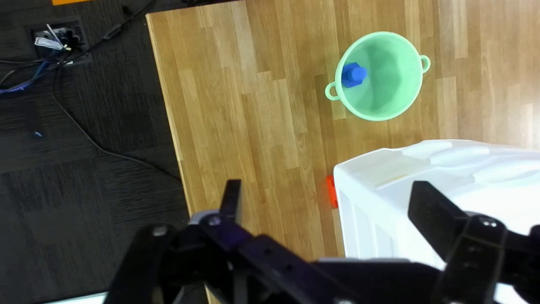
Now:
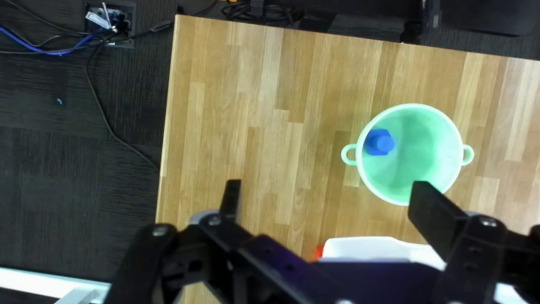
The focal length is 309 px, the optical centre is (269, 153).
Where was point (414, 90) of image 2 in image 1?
[369, 22]
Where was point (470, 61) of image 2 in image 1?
out of view
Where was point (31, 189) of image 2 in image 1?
[41, 225]
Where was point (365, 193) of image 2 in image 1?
[353, 120]
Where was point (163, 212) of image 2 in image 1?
[191, 190]
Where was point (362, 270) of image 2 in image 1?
on the gripper
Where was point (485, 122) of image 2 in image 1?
[432, 32]
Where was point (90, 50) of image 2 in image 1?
[51, 76]
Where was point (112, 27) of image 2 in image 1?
[64, 46]
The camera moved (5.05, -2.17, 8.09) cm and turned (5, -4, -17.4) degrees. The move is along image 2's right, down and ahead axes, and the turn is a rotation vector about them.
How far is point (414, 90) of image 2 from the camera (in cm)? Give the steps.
In image 1: (369, 22)
Lens distortion: small
Corrected for the turn = (369, 22) rotated by (-5, 4, 17.4) degrees = (421, 88)
Parallax in x = 421 - 414 = 7 px, too small to triangulate
Depth by eye: about 51.5 cm
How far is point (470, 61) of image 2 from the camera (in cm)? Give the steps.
In image 1: out of view, so can't triangulate
Depth by eye: about 50.4 cm
